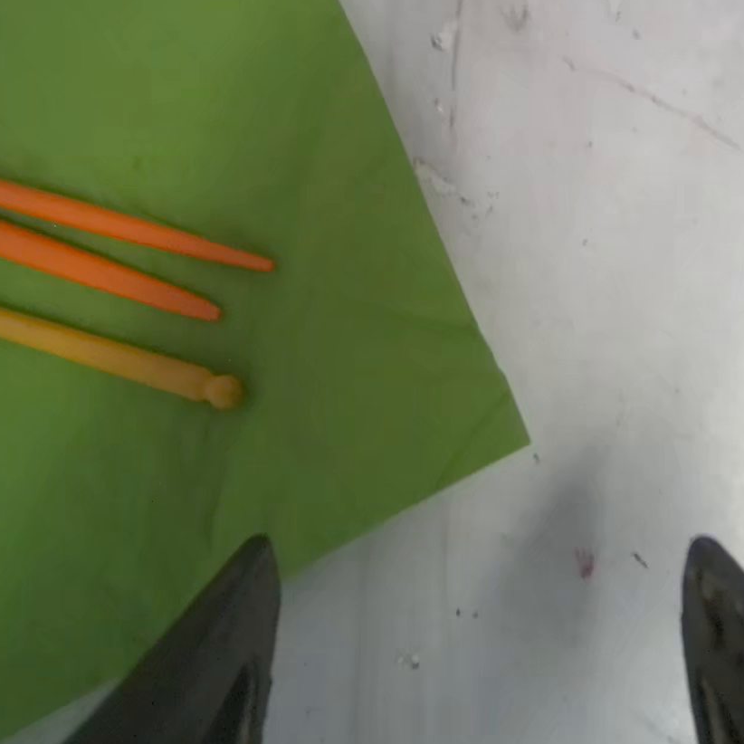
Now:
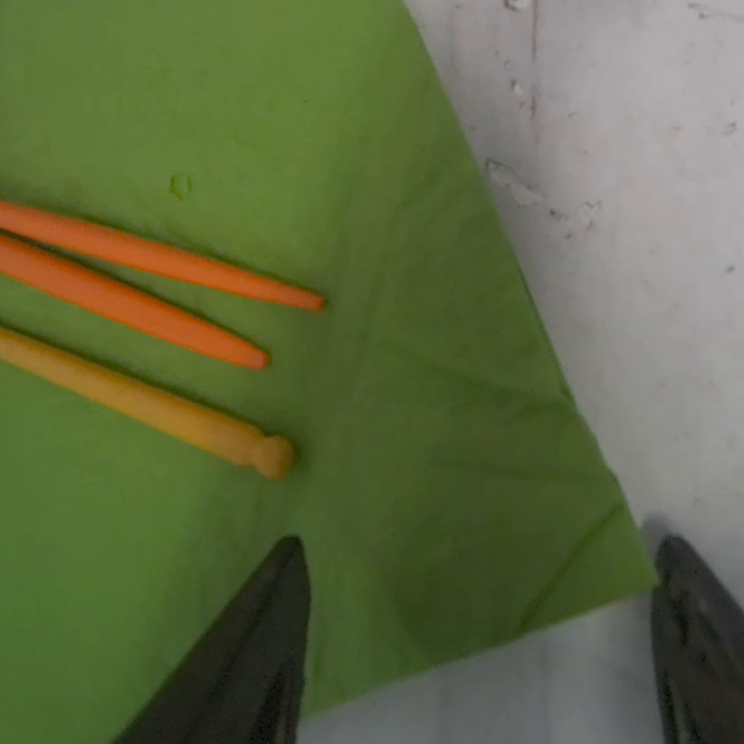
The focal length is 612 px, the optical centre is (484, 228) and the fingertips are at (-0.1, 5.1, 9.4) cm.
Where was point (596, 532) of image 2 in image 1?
[490, 413]
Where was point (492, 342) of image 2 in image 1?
[418, 291]
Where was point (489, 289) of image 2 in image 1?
[417, 252]
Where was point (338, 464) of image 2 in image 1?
[284, 392]
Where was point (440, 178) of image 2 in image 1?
[380, 169]
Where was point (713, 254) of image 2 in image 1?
[574, 232]
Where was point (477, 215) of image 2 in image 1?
[410, 197]
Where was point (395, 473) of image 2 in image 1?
[337, 393]
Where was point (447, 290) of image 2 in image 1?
[386, 252]
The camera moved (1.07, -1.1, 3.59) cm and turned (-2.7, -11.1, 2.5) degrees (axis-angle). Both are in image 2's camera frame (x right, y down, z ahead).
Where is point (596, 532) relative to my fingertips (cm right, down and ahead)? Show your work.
In image 1: (490, 413)
Lens distortion: small
Corrected for the turn = (490, 413) rotated by (2.7, 11.1, -2.5) degrees = (617, 383)
Parallax in y = 383 − 532 = -149 px
Pixels from centre = 383 − 228 = 155 px
Depth = (focal length × move down − pixels from centre × move ahead) / parallax = (612 × (-1.1) − 155 × 3.59) / (-149) = (-673.2 − 556.45) / (-149) = -1229.65 / (-149) = 8.3 cm
Right of the camera ≈ 1.5 cm
Down from the camera ≈ 3.8 cm
Offset = (right, down, depth) − fingertips = (1.5, 3.8, 8.3) − (-0.1, 5.1, 9.4) = (1.6, -1.3, -1.1) cm
Between the fingers? maybe
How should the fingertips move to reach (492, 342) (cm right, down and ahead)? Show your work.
In image 1: (418, 291)
Lens distortion: small
Corrected for the turn = (418, 291) rotated by (2.7, 11.1, -2.5) degrees = (539, 262)
Parallax in y = 262 − 342 = -80 px
Pixels from centre = 262 − 228 = 34 px
Depth = (focal length × move down − pixels from centre × move ahead) / parallax = (612 × (-1.1) − 34 × 3.59) / (-80) = (-673.2 − 122.06) / (-80) = -795.26 / (-80) = 9.9 cm
Right of the camera ≈ 0.1 cm
Down from the camera ≈ 1.7 cm
Offset = (right, down, depth) − fingertips = (0.1, 1.7, 9.9) − (-0.1, 5.1, 9.4) = (0.2, -3.4, 0.5) cm
Between the fingers? no
